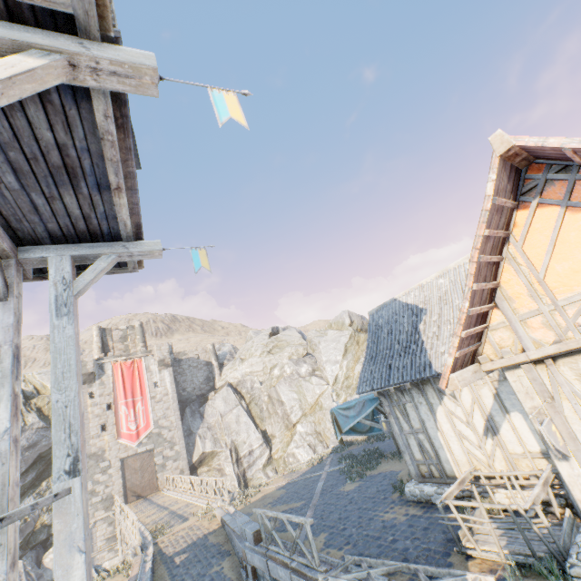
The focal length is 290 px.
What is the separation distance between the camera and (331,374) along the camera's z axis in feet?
105

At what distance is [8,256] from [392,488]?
12.6 m

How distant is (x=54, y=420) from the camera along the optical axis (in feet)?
10.8

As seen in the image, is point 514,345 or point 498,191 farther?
point 514,345

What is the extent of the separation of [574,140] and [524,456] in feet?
23.2

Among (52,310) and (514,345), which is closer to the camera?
(52,310)

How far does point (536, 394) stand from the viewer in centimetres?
484

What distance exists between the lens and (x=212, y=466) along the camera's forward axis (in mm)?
31547

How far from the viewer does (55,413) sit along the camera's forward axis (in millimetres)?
3314

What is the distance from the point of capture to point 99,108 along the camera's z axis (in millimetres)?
2725

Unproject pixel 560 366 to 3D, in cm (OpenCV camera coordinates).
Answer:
(425, 119, 457)

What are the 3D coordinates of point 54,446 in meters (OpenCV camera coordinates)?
(-2.59, 1.71, 3.19)

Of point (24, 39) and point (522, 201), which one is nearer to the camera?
point (24, 39)

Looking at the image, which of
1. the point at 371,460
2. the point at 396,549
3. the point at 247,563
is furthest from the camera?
the point at 371,460

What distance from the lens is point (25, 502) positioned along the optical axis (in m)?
24.2

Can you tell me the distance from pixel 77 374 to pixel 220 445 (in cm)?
3362

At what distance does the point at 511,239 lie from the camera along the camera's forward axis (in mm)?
4805

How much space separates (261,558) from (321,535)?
1918mm

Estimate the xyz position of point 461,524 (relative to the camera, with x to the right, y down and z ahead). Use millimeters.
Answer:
(3484, 4759, 5914)

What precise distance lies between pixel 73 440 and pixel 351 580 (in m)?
6.31

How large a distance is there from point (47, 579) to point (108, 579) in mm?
20233

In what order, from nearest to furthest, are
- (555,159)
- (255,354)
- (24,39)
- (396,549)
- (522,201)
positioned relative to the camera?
(24,39) → (555,159) → (522,201) → (396,549) → (255,354)

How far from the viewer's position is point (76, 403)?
11.2 ft
